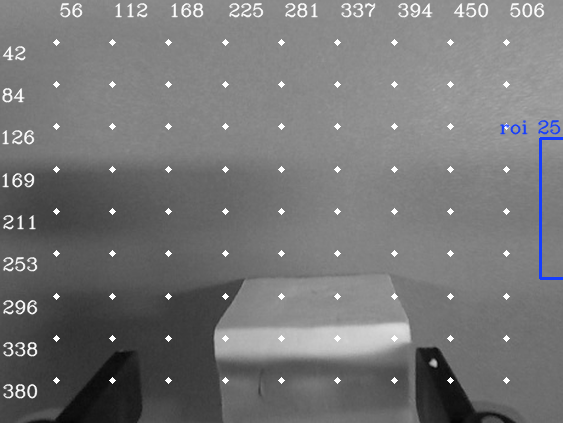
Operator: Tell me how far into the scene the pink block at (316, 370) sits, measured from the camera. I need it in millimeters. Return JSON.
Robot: {"answer_mm": 148}
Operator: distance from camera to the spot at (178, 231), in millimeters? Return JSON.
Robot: {"answer_mm": 211}
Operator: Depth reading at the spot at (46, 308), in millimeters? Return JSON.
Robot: {"answer_mm": 222}
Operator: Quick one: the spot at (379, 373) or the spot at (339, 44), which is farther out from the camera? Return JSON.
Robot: {"answer": "spot at (339, 44)"}
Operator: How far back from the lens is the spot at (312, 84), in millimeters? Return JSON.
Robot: {"answer_mm": 196}
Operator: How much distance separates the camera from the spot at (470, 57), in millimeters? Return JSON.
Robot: {"answer_mm": 189}
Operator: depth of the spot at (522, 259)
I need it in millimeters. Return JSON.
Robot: {"answer_mm": 199}
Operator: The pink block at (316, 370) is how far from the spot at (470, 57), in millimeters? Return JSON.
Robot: {"answer_mm": 138}
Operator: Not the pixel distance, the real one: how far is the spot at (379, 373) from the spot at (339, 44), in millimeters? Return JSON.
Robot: {"answer_mm": 129}
